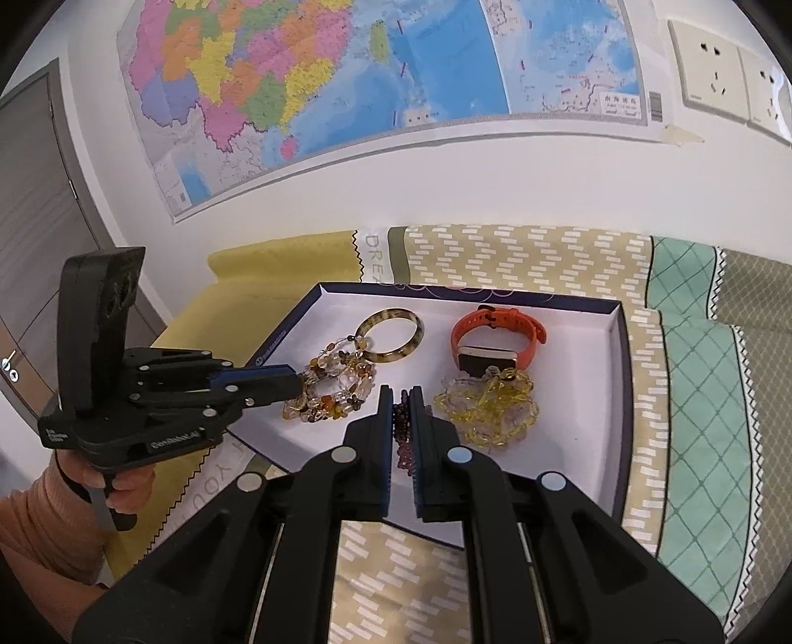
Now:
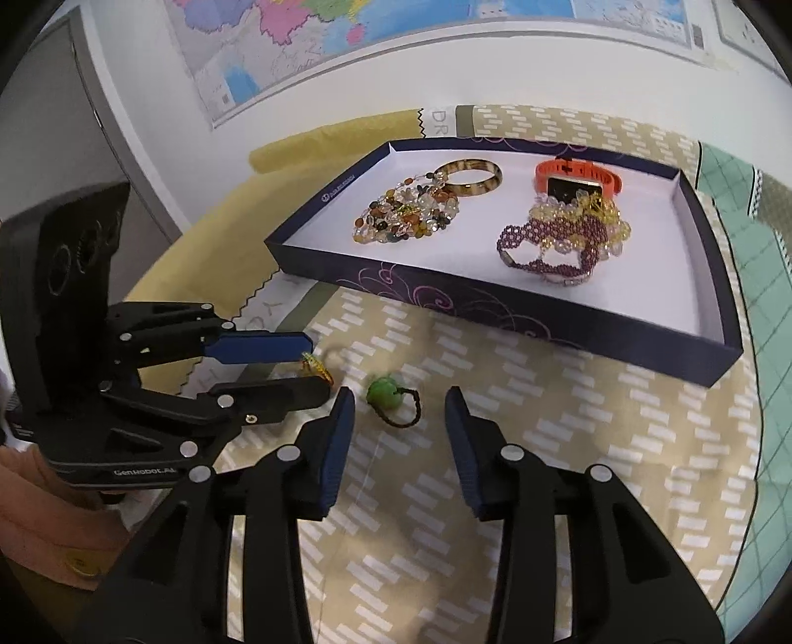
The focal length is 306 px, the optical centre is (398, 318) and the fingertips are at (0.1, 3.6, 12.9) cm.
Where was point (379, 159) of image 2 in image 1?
[312, 303]
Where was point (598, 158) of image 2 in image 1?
[525, 301]
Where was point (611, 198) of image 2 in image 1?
[529, 362]
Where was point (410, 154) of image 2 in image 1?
[340, 296]
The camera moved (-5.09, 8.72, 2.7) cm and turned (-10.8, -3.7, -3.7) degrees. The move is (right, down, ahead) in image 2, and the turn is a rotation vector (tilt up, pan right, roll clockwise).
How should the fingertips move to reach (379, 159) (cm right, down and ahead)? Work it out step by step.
Same point in image 1: (312, 303)
Lens distortion: too large to triangulate
Estimated depth ~ 29.1 cm
Right of the camera ~ -2.0 cm
Down from the camera ~ -16.8 cm
From the fingertips = (right, down, depth) - fingertips = (-2.0, -16.8, 29.1) - (0.1, 3.6, 12.9) = (-2.1, -20.4, 16.2) cm
Is that point where the fingertips would close? no
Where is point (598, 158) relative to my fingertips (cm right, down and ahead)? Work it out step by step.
Same point in image 1: (525, 301)
Lens distortion: too large to triangulate
Estimated depth ~ 19.1 cm
Right of the camera ~ 17.0 cm
Down from the camera ~ -13.6 cm
From the fingertips = (right, down, depth) - fingertips = (17.0, -13.6, 19.1) - (0.1, 3.6, 12.9) = (16.9, -17.2, 6.2) cm
Is that point where the fingertips would close? no
